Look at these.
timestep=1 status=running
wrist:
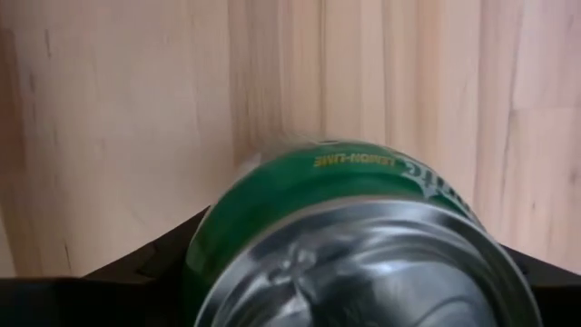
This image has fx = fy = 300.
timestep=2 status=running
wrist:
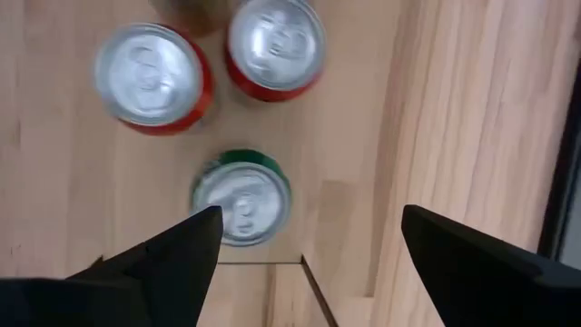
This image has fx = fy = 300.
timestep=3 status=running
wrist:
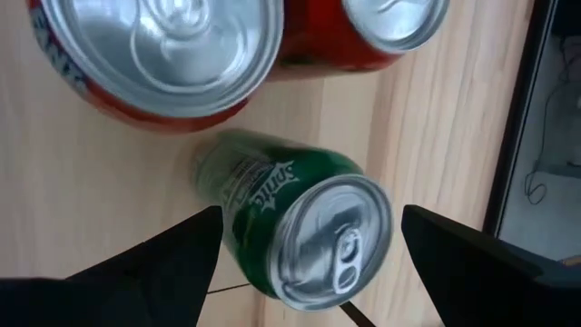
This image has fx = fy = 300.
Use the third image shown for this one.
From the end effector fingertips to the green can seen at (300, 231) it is 1.5 cm.
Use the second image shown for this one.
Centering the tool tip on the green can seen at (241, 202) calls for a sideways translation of 3.8 cm left.
